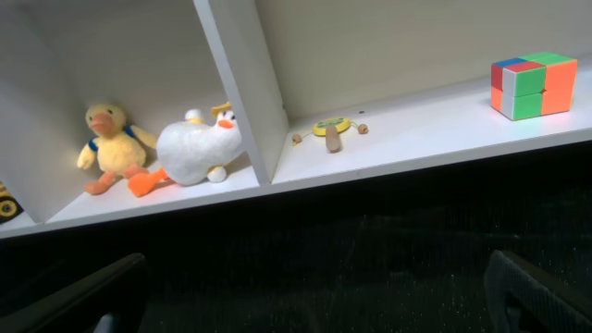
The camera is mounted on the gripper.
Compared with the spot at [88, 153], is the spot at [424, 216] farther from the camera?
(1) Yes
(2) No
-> (2)
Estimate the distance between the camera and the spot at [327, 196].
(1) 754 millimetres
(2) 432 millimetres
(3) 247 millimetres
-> (2)
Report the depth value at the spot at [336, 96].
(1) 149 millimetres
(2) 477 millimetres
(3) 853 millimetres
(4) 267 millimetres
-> (2)
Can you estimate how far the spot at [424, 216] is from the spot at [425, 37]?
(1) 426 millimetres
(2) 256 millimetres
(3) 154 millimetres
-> (2)
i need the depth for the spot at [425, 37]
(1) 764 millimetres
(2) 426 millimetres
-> (2)
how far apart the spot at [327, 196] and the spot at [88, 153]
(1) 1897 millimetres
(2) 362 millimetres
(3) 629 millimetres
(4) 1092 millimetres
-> (2)
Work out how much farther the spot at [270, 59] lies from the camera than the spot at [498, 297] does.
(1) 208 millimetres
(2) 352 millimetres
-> (2)
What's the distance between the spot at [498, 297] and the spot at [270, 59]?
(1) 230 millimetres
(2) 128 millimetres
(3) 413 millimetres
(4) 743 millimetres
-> (3)
